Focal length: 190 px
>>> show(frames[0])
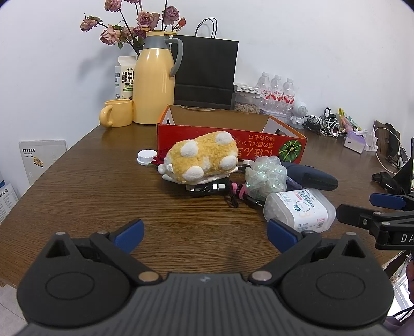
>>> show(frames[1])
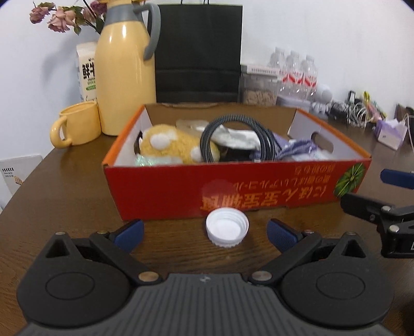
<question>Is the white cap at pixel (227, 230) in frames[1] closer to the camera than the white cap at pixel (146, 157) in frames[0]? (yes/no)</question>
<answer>Yes</answer>
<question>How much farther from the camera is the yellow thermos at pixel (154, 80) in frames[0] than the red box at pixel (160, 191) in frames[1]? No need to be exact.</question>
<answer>35 cm</answer>
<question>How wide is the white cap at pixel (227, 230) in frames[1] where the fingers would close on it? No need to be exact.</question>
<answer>4 cm</answer>
